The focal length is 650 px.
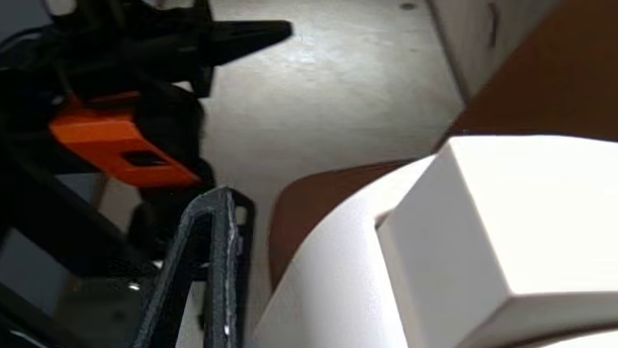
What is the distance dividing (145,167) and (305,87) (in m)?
1.627

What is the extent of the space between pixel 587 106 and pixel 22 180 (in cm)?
66.2

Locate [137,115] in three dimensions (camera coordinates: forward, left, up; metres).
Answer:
(0.601, 0.159, 0.054)

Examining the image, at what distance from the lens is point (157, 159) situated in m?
0.617

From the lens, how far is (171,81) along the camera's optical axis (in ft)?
1.897

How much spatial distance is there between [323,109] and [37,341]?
1.851 meters

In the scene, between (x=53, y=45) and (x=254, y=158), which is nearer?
(x=53, y=45)

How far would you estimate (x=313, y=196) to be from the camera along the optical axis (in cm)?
104.5

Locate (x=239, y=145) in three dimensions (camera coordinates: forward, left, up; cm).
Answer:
(195.6, 21.1, 8.6)

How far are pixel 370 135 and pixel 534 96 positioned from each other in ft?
3.596

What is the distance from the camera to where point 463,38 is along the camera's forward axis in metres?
2.190

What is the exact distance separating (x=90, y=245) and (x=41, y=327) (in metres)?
0.072

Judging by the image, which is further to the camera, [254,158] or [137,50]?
[254,158]

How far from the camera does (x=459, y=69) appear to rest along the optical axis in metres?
2.211

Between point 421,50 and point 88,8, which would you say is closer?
point 88,8

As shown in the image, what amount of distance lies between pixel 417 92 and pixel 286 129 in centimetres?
44.9

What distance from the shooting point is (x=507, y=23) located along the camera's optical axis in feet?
5.607

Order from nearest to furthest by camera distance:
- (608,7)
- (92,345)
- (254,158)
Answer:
(92,345) < (608,7) < (254,158)

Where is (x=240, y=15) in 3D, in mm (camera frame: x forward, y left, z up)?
(2725, 287, 642)

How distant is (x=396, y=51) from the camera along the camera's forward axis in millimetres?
2386

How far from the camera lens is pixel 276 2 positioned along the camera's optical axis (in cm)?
281.4

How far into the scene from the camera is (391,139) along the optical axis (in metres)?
1.949

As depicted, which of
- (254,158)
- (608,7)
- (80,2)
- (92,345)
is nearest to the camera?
(92,345)
